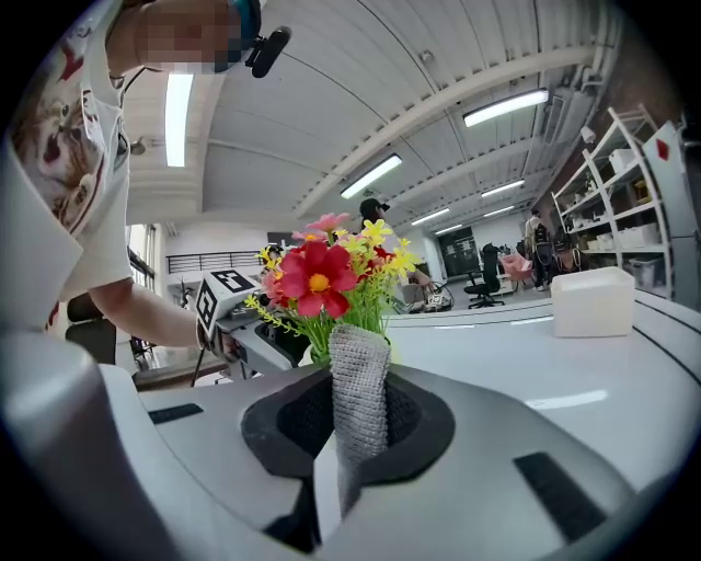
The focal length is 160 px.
How far away does pixel column 486, row 294 sit from the point where this was shot (meters)?
Answer: 2.36
Say the depth of pixel column 286, row 197. I need it in meters.
Answer: 3.10
From this vantage point, how far off is pixel column 394, row 176 (meters)?
Answer: 3.14
Please tell me the depth of pixel column 323, row 210 as seen from the camera. I need it in meters.
Answer: 3.96
Need to know the nearer one: pixel column 439, row 173 or pixel column 462, row 230.
Answer: pixel column 439, row 173
Roughly how far is pixel column 486, row 294 from pixel column 323, row 210 in the actual scene (meters)?
Answer: 3.94
Work out how far pixel column 357, row 175 is from the camera's viewpoint. I need it in meters.
Answer: 2.90
